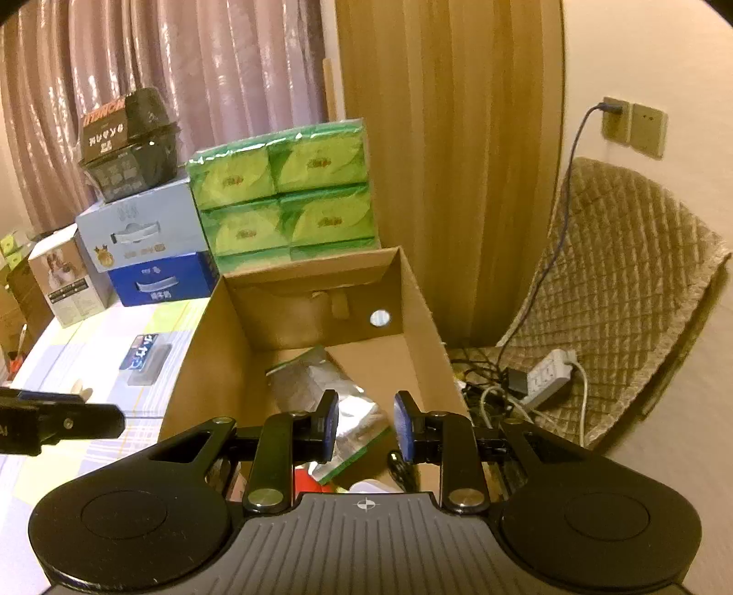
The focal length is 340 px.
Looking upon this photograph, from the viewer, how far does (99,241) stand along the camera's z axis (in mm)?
478

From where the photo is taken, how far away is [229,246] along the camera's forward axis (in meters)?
0.499

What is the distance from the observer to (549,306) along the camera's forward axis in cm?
70.3

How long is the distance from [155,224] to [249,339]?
0.884 ft

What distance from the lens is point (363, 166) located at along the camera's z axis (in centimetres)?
43.2

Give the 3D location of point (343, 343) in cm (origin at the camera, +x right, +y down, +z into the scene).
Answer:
(-2.9, 3.5, 44.7)

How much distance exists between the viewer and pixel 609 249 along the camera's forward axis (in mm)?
499

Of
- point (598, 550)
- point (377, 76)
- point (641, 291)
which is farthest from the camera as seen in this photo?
point (377, 76)

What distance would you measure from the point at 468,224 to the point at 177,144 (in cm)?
63.1

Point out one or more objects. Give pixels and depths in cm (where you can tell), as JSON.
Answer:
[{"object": "silver foil pouch", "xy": [321, 380]}, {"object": "open cardboard box", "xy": [412, 298]}, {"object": "quilted chair", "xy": [619, 284], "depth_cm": 48.3}, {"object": "blue-labelled small case", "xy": [143, 355], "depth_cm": 41.7}, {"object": "power strip", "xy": [545, 375], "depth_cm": 62.8}]

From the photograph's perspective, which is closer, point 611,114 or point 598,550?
point 598,550

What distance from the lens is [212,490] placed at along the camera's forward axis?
56 mm

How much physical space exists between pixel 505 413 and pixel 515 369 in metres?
0.152

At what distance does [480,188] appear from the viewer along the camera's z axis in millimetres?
700

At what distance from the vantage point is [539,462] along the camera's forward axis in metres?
0.064

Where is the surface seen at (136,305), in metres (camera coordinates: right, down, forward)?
(-0.455, -0.024, 0.573)

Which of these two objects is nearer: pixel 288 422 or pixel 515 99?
pixel 288 422

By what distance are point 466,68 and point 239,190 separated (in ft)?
1.636
